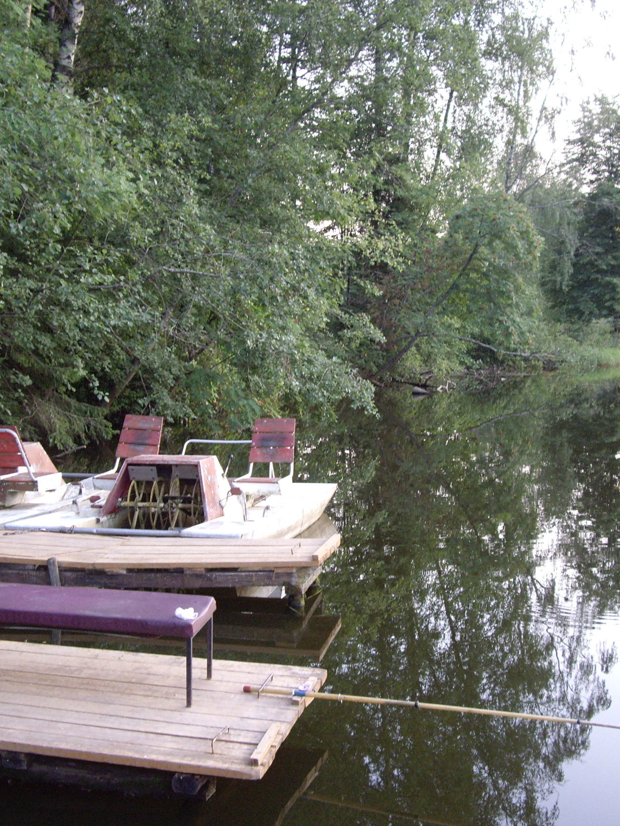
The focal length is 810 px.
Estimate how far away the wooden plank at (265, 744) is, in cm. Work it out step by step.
Endpoints: (279, 723), (253, 765)
Actual size ≈ 26.4 cm
Size in pixels = √((279 - 253)² + (765 - 723)²) = 49 px
Distance from the camera = focal length × actual size / size in pixels = 810 × 26.4 / 49 = 436.4 cm
